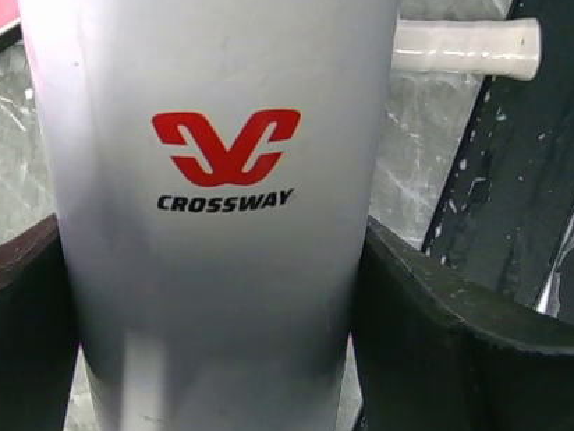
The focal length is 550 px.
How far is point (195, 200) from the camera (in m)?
0.084
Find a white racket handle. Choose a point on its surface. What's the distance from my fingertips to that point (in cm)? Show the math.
Where the fingertips would meet: pixel (222, 216), depth ≈ 14.9 cm
White racket handle: pixel (489, 49), depth ≈ 27.0 cm
Ahead = object depth - fingertip depth = 27.0 - 14.9 = 12.1 cm
Right of the fingertips ≈ 12.8 cm
Down from the fingertips ≈ -6.8 cm
Distance = √(ahead² + right² + down²) = √(12.1² + 12.8² + (-6.8)²) = 18.9 cm
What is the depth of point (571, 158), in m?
0.281
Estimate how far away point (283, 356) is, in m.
0.102
